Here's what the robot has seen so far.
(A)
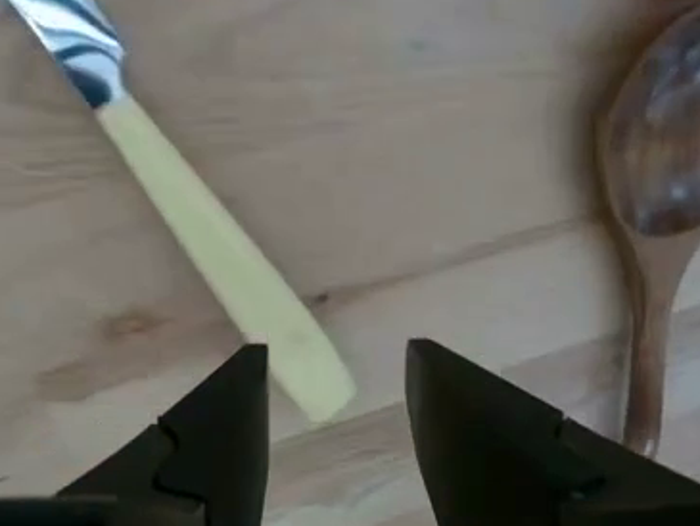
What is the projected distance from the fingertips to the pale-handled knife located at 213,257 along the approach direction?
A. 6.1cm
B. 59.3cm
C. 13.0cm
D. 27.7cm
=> A.
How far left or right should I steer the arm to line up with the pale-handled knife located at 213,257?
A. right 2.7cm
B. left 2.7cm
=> B.
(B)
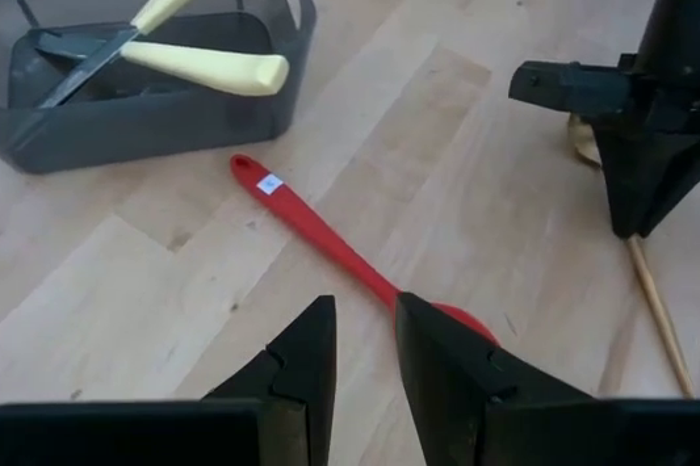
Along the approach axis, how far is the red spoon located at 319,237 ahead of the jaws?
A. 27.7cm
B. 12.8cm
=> B.
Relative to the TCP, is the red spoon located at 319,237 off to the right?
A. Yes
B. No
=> B.
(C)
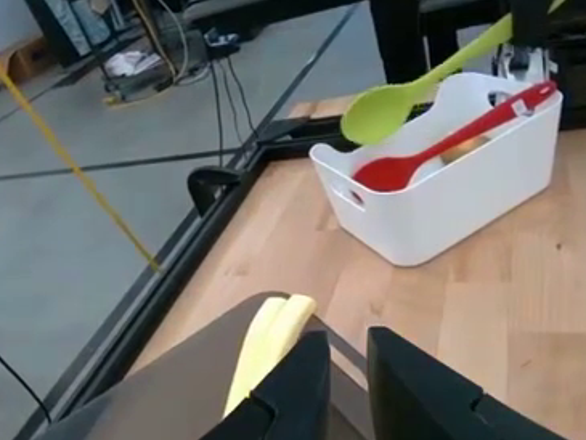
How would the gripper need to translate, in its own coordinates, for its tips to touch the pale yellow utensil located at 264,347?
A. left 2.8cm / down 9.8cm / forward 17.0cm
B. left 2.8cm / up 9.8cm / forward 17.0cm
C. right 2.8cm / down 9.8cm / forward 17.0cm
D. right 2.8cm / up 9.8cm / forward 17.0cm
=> A.
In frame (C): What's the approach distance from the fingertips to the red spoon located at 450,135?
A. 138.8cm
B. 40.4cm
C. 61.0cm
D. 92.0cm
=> B.
